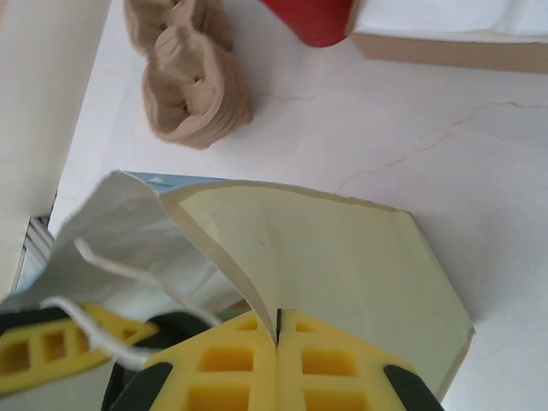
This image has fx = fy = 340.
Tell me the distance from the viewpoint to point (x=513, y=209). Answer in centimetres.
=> 26.7 centimetres
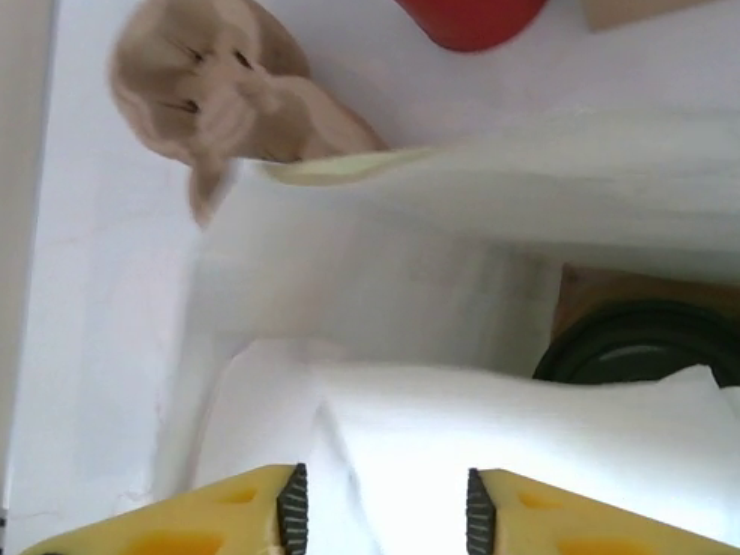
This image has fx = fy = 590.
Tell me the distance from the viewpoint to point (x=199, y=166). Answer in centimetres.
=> 34.4 centimetres
